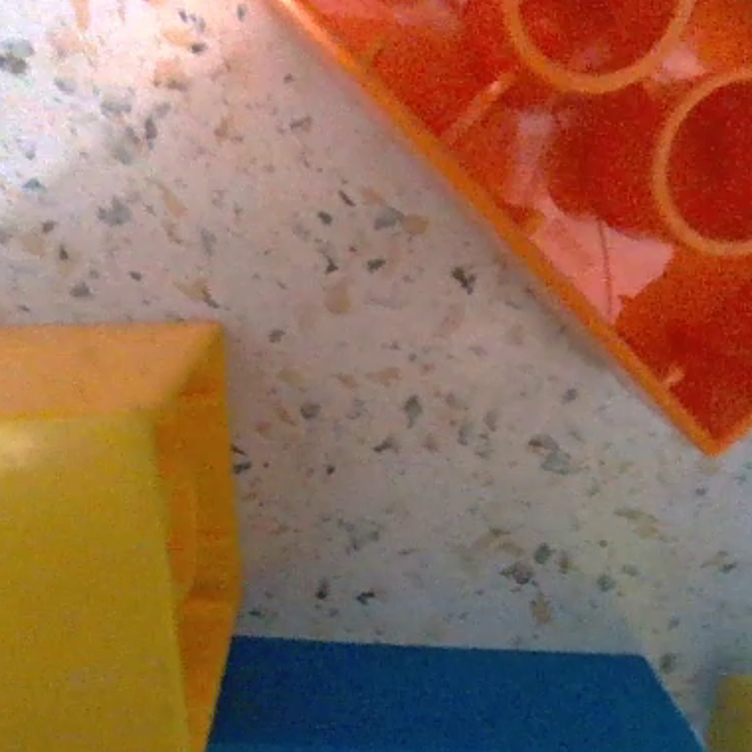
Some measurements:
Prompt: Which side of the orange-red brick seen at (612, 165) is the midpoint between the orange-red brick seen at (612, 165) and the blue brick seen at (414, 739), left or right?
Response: left

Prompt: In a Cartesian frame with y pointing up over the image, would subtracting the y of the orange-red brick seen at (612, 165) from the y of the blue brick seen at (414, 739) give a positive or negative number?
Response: negative

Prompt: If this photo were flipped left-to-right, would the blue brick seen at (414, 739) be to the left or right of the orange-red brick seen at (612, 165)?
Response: right

